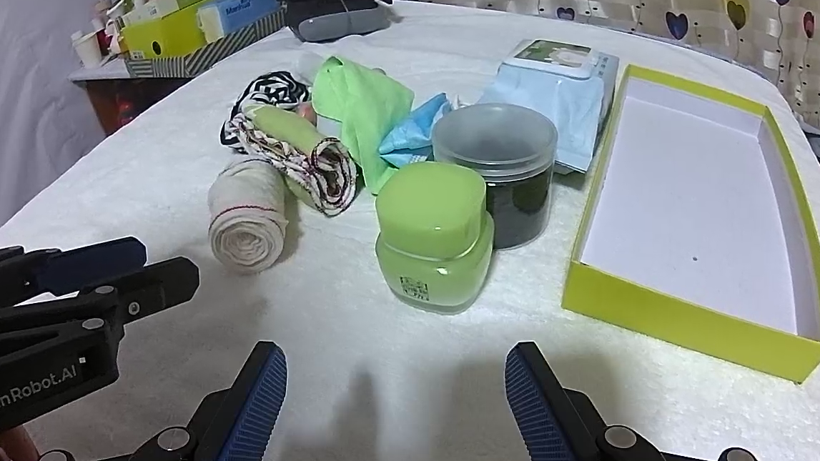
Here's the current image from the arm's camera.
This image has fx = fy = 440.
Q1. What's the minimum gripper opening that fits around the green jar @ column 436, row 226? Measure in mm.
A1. 54 mm, roughly.

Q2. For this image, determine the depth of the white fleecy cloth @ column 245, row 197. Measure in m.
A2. Roughly 0.241 m from the viewpoint.

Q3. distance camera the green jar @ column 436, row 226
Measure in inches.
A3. Close to 7.2 in.

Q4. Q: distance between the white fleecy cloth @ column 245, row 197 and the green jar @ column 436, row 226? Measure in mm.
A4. It's about 118 mm.

